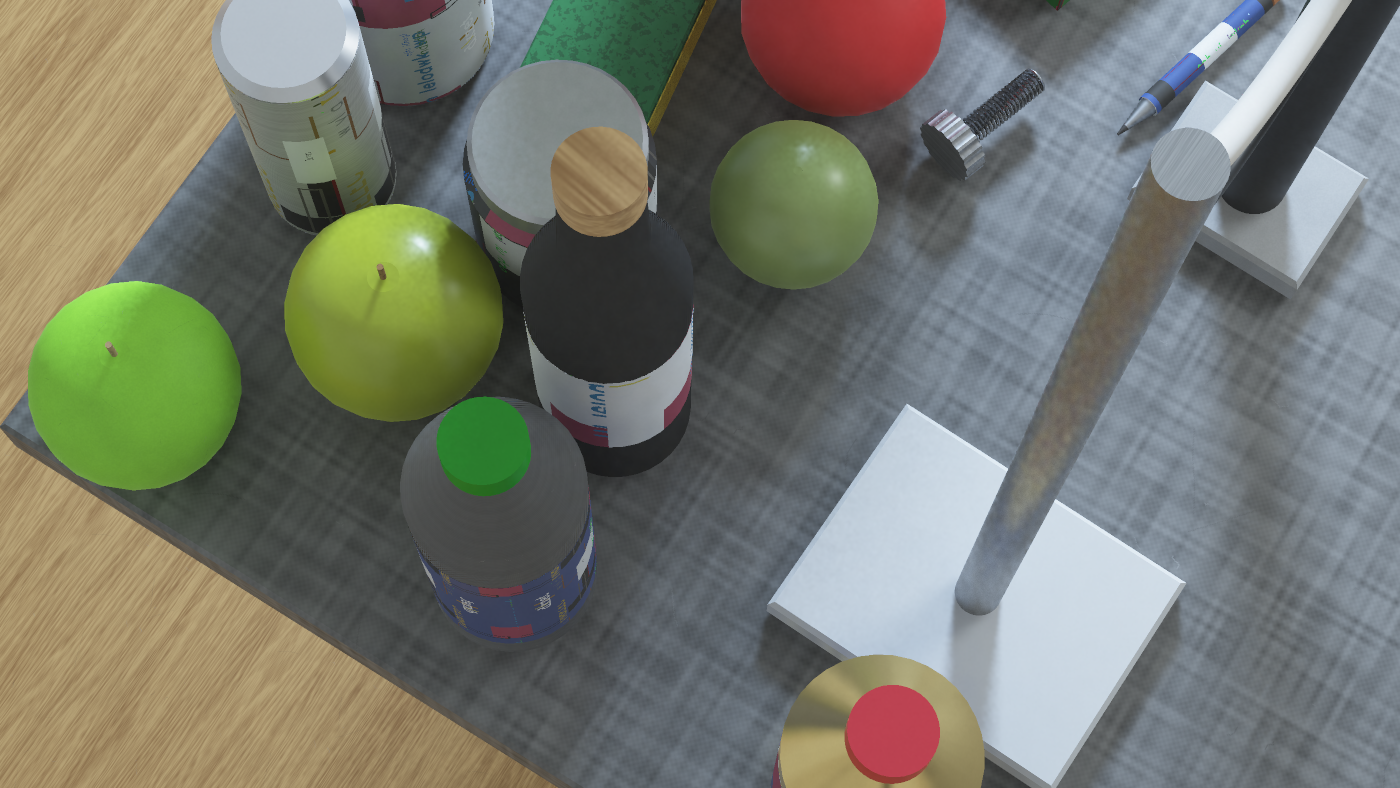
The ball at <793, 204> is how far from the camera? (Unit: centimeters) roughly 93 cm
How long would a straight line from the ball at <793, 204> to the can at <306, 106> be? (Unit: centimeters) roughly 19 cm
Depth of the bottle at <880, 730> from the viewer? (Unit: centimeters) roughly 78 cm
Say the depth of the can at <306, 106>. (Unit: centimeters) roughly 87 cm
